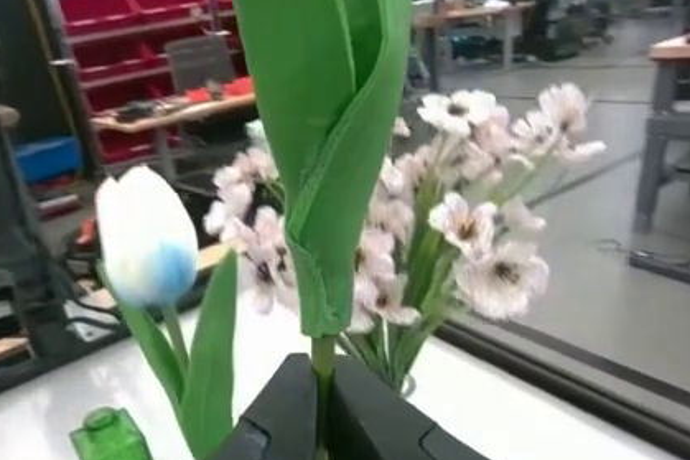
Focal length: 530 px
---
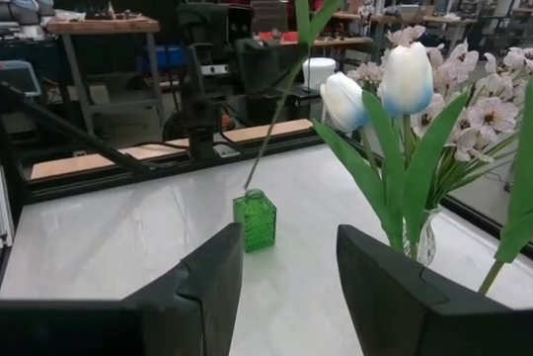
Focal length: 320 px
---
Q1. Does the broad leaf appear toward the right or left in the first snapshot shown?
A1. left

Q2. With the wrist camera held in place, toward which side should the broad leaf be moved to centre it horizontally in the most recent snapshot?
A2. left

